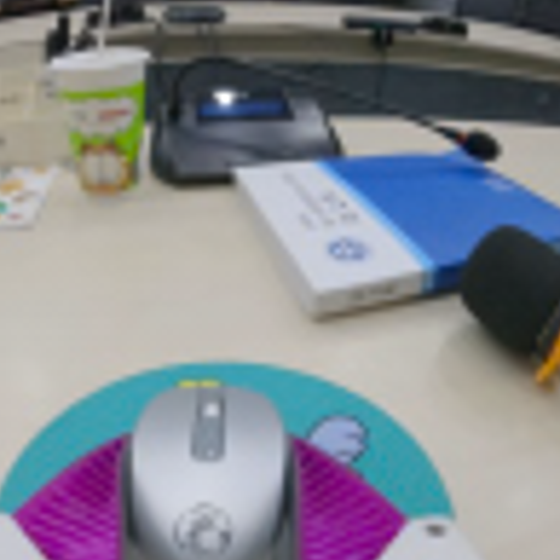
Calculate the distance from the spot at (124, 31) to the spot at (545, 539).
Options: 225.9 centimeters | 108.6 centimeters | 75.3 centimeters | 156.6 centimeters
156.6 centimeters

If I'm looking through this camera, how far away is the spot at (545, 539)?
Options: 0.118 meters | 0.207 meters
0.207 meters

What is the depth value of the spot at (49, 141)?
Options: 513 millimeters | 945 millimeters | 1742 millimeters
513 millimeters

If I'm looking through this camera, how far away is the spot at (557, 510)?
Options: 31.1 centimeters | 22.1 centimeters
22.1 centimeters

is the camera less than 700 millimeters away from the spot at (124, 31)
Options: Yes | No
No

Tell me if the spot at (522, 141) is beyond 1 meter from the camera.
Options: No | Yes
No

